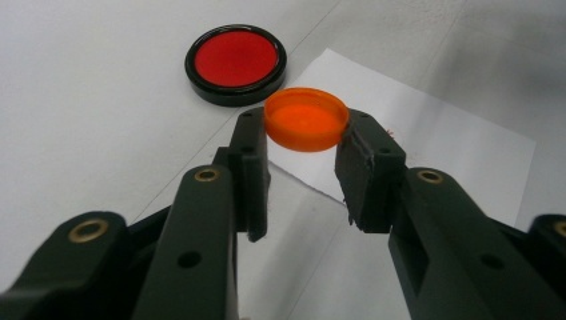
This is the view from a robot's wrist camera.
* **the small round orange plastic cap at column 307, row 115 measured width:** 24mm
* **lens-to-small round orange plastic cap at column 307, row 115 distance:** 86mm
